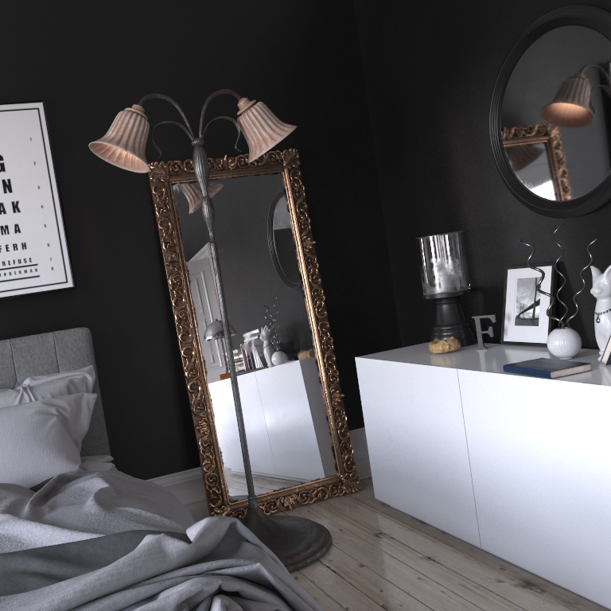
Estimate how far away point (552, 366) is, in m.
2.819
